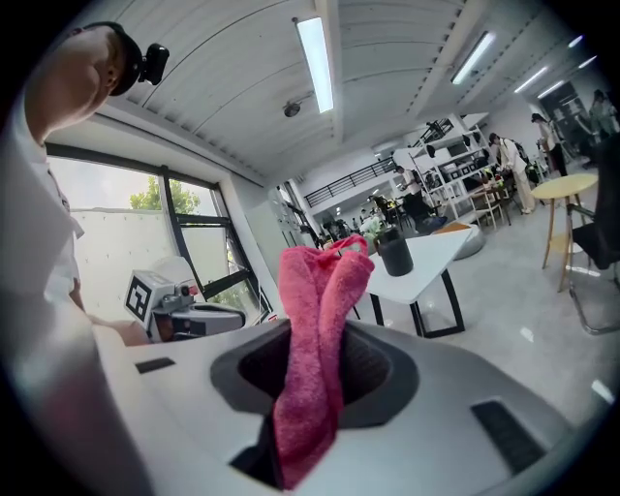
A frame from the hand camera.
Question: The surface at (402, 127) is how far from the camera in feet?
Answer: 8.2

Question: distance from camera to the surface at (229, 232) in feet?
Answer: 6.5

Question: How far from the surface at (346, 307) is the surface at (432, 268) in feet?
Answer: 2.1

Question: How far does the surface at (290, 229) sit from the surface at (229, 232) in feet?
Answer: 3.1

Question: what depth is the surface at (204, 220) at
Report lengths in feet.
Answer: 5.2

Question: How far into the scene is the surface at (290, 229), counting from the camera in feet?
Answer: 7.4

